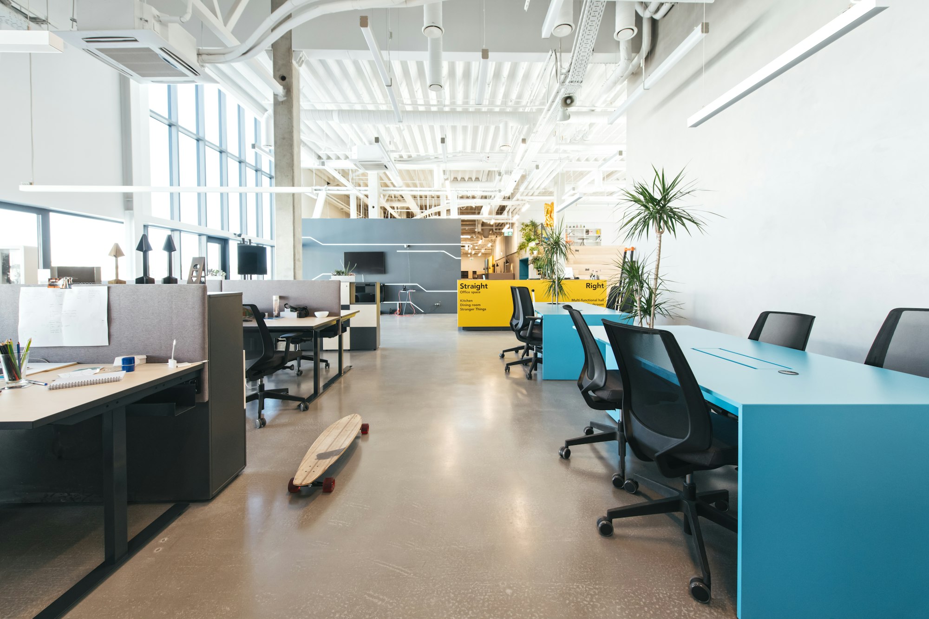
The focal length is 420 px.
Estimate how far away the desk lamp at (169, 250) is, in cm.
293.8
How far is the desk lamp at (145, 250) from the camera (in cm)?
261.9
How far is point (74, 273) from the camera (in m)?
3.10
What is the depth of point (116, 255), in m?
2.59
